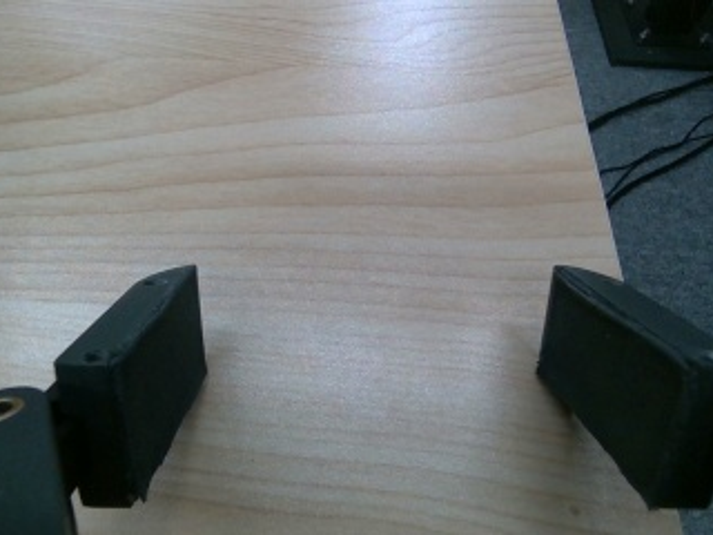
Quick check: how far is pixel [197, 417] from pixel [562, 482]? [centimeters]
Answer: ~7.4 centimeters
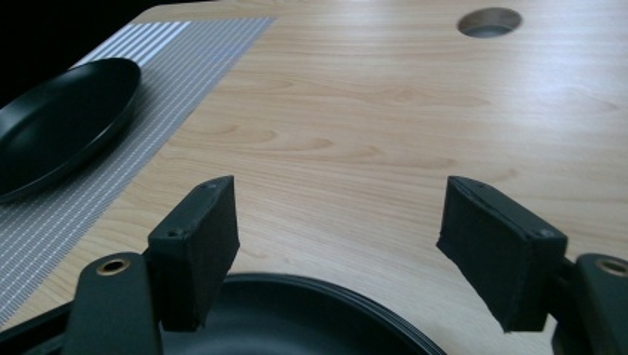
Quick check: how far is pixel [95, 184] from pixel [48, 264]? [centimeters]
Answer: ~7.4 centimeters
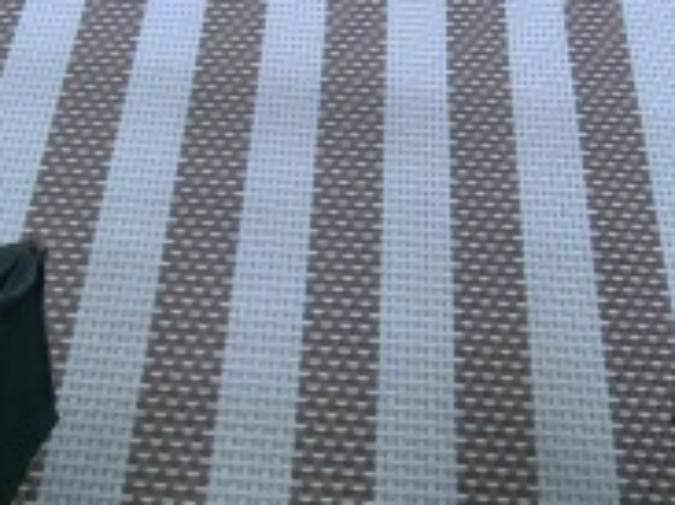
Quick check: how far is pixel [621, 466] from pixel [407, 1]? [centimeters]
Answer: ~9.0 centimeters
